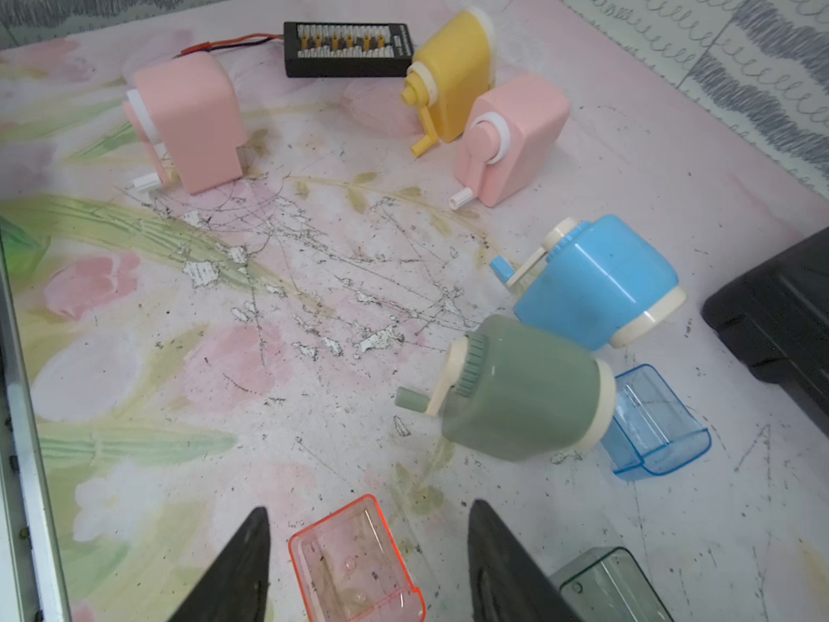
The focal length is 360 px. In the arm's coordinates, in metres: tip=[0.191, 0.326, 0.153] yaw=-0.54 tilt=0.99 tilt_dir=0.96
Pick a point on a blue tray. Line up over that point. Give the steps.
Blue tray: at (655, 421)
Going straight down, the gripper lands at: (344, 534)
Error right in the image ≈ 0.216 m
Error up in the image ≈ 0.065 m
Image right, in the arm's axes = (cos(yaw), sin(yaw)) = (cos(-0.54), sin(-0.54)) = (0.858, -0.514)
Image up, in the arm's axes = (-sin(yaw), cos(yaw)) = (0.514, 0.858)
Move = error right · image right + error up · image up = 0.216 · (0.858, -0.514) + 0.065 · (0.514, 0.858) = (0.219, -0.055) m
New position = tip + move = (0.191, 0.326) + (0.219, -0.055) = (0.410, 0.271) m
Distance to move = √(0.219² + (-0.055)²) = 0.226 m
Lined up before moving (within 0.02 m)? 0.226 ≥ 0.02, so no
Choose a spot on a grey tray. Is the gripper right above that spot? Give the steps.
Grey tray: at (616, 596)
Going straight down, the gripper lands at: (344, 534)
Error right in the image ≈ 0.159 m
Error up in the image ≈ -0.028 m
Image right, in the arm's axes = (cos(yaw), sin(yaw)) = (cos(-0.54), sin(-0.54)) = (0.858, -0.514)
Image up, in the arm's axes = (-sin(yaw), cos(yaw)) = (0.514, 0.858)
Move = error right · image right + error up · image up = 0.159 · (0.858, -0.514) + (-0.028) · (0.514, 0.858) = (0.122, -0.106) m
New position = tip + move = (0.191, 0.326) + (0.122, -0.106) = (0.313, 0.220) m
Distance to move = √(0.122² + (-0.106)²) = 0.162 m
Lined up (within 0.02 m)? 0.162 ≥ 0.02, so no
